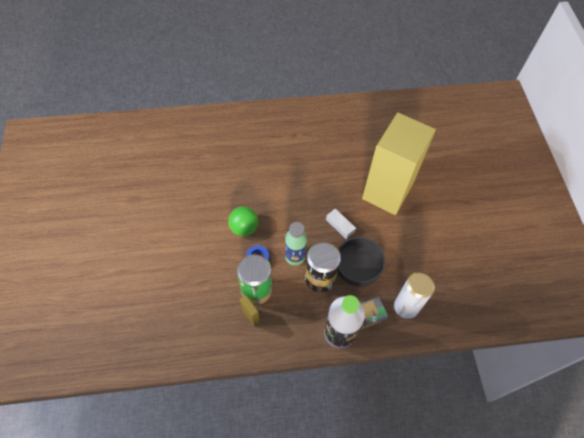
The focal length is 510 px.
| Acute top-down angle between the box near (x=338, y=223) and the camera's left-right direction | 48° |
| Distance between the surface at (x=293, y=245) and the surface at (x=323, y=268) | 4 in |
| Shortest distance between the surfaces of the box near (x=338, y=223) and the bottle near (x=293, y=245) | 4 in |
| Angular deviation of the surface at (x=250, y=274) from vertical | 90° |
